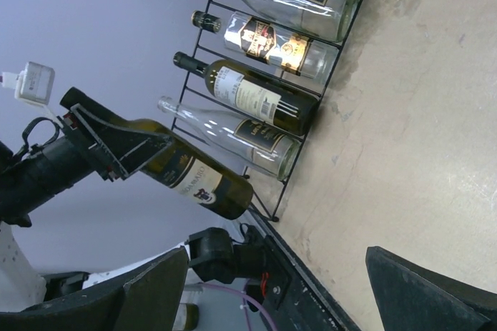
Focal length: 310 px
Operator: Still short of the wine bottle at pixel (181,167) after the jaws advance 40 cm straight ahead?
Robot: No
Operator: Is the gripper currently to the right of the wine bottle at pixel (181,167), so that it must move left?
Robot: Yes
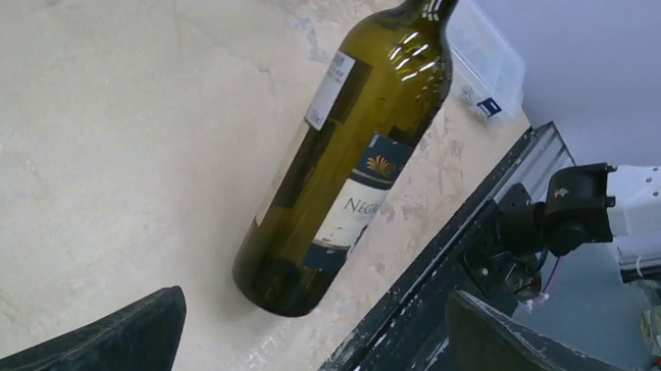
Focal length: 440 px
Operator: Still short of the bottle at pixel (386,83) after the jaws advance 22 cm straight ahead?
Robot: No
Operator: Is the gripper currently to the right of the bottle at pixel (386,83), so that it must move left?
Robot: No
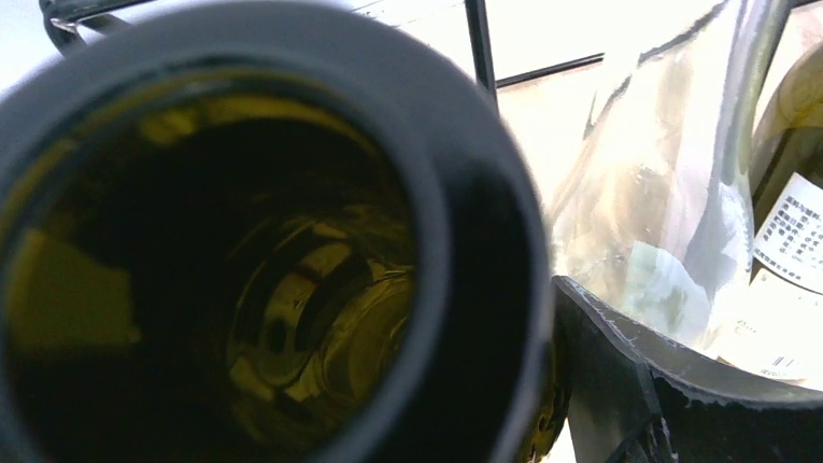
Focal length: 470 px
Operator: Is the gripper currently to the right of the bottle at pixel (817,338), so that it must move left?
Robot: No
